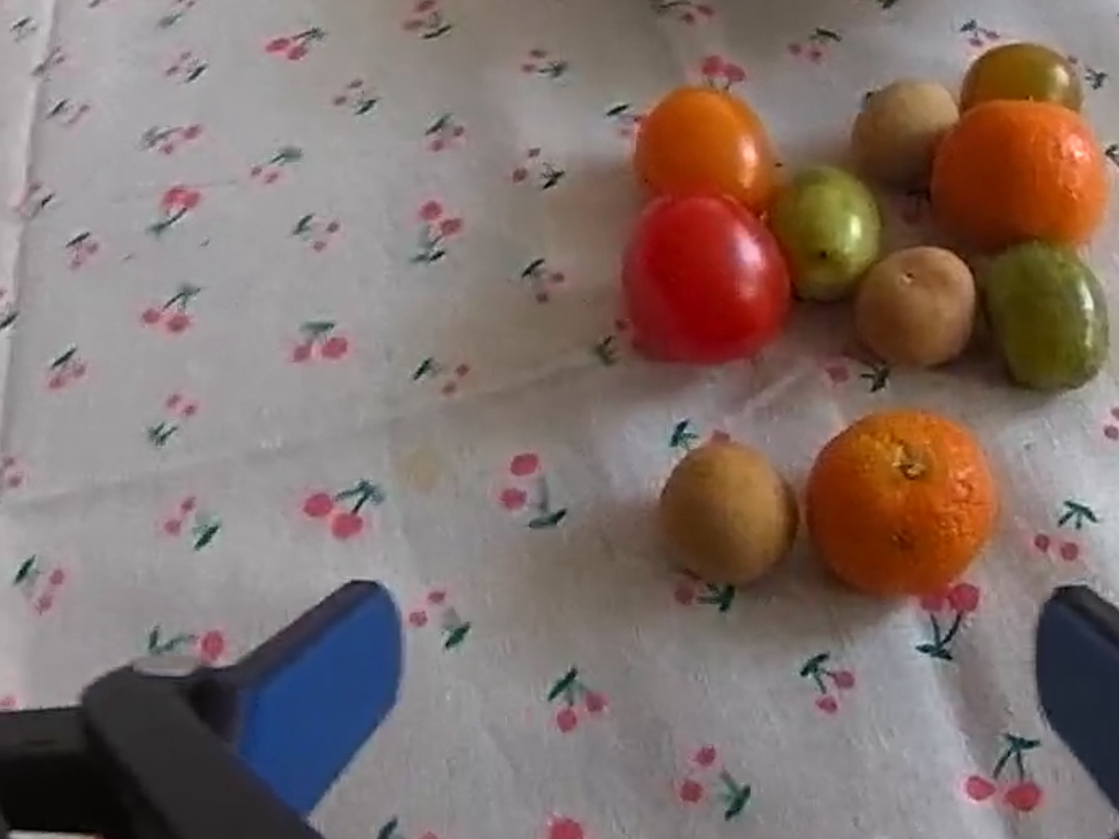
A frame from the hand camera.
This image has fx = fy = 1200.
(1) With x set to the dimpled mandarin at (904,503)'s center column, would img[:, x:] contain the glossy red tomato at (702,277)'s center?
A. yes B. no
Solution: B.
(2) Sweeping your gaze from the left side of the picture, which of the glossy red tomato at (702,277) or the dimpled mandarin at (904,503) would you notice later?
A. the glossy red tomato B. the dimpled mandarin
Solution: B.
